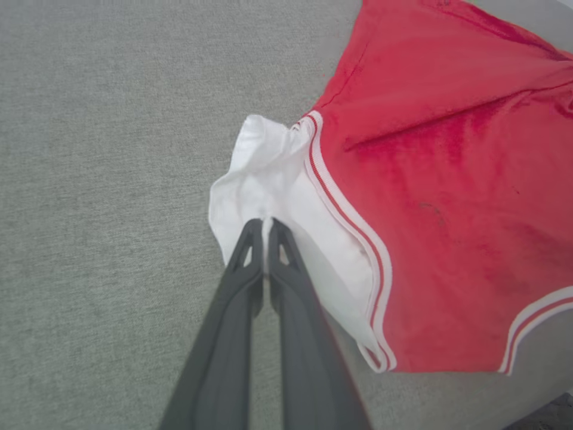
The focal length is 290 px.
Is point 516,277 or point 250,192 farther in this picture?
point 516,277

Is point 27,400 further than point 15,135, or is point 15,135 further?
point 15,135

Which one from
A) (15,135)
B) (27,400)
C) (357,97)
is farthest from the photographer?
(357,97)

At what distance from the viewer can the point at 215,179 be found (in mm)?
182

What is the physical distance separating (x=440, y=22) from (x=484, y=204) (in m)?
0.223

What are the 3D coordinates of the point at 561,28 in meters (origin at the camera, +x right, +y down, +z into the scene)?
(0.392, -0.266, 0.390)

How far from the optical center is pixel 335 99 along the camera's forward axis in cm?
22.3

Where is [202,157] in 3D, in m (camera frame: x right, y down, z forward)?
(-0.055, -0.037, 0.187)

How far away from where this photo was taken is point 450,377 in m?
0.170

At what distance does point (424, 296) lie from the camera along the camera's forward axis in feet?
0.566

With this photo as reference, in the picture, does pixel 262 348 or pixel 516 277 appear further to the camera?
pixel 516 277

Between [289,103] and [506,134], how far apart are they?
18.2 cm

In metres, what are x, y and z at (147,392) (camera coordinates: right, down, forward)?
(-0.067, 0.086, 0.139)

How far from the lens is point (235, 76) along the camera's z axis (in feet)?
0.730

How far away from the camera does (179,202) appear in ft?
0.567

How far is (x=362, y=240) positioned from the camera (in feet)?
0.538

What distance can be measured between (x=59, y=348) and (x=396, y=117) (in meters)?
0.247

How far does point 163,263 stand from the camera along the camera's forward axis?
0.159 m

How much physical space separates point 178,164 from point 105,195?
0.045 meters

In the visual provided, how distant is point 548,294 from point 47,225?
30.6 centimetres

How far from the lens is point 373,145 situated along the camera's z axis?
21.1cm

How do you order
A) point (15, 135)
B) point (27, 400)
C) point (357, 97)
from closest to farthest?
1. point (27, 400)
2. point (15, 135)
3. point (357, 97)

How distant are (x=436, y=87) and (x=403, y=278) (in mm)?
166
